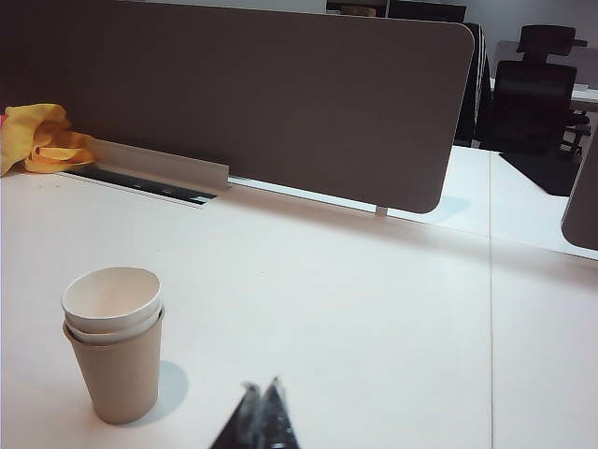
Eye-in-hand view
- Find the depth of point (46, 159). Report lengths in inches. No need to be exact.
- 35 inches
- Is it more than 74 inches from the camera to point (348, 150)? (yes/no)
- no
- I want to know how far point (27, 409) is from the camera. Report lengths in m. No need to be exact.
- 0.37 metres
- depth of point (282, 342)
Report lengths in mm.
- 470 millimetres
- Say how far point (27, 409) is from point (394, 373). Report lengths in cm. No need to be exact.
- 34 centimetres
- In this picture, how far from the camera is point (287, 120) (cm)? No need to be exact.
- 80 centimetres
